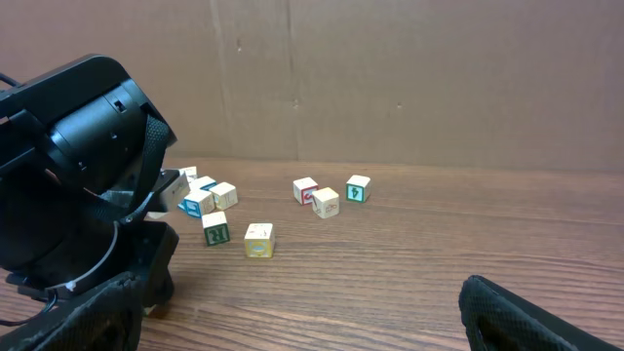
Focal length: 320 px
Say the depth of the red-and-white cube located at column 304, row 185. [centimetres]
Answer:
48.2cm
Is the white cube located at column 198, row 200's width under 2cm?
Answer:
nope
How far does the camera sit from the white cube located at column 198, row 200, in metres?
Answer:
0.458m
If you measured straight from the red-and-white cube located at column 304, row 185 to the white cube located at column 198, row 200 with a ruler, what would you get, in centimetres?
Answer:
15.7cm
